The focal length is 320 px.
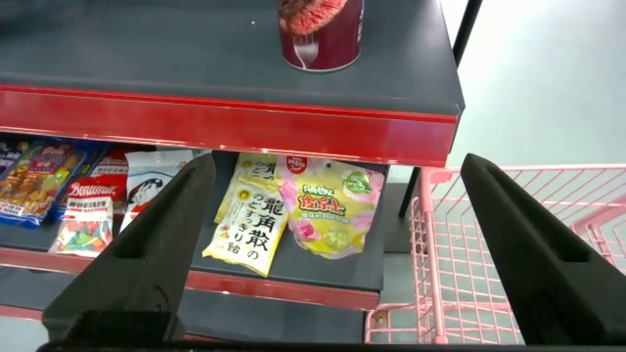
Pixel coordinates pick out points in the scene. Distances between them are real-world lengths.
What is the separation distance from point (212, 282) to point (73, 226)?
30.9 centimetres

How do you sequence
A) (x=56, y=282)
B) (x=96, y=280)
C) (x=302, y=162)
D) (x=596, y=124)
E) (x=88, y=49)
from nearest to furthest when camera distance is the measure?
(x=96, y=280), (x=88, y=49), (x=302, y=162), (x=56, y=282), (x=596, y=124)

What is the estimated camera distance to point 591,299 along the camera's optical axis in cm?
6.7

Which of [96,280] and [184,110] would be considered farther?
[184,110]

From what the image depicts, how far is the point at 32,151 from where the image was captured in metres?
0.741

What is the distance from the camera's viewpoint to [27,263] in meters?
0.652

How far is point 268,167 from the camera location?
2.325 ft

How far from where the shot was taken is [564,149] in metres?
1.451

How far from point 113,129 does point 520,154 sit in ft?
5.307

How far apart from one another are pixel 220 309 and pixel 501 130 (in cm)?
144.7

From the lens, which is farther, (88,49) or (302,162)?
(302,162)

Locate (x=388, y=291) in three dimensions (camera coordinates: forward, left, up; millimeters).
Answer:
(1060, -253, -374)

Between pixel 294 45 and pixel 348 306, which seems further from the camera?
pixel 348 306

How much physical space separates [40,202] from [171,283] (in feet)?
2.552

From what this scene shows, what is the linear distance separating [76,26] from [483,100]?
5.760ft

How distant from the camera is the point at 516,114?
158.1 cm

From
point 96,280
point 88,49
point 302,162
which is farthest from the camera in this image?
point 302,162

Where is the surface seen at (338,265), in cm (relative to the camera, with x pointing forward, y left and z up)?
(59.0, -4.9, -16.0)

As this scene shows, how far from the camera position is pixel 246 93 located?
0.238 m

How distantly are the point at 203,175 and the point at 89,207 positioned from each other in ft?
2.210

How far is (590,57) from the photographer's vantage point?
1804mm

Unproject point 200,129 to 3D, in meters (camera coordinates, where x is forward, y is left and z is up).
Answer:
(0.249, 0.087, 0.038)

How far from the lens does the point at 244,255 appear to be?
59.0cm
